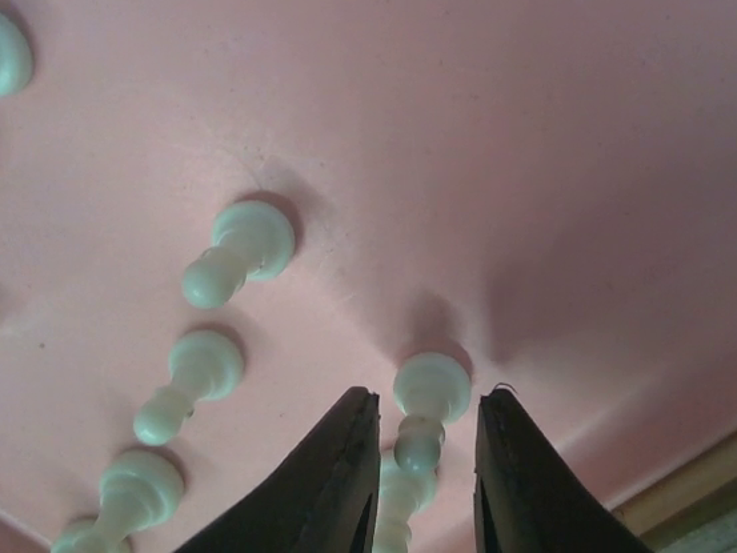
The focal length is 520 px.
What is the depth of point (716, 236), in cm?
9.0
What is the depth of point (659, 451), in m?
0.099
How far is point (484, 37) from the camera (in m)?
0.084
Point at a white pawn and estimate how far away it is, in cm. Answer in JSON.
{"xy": [205, 363], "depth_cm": 10.8}
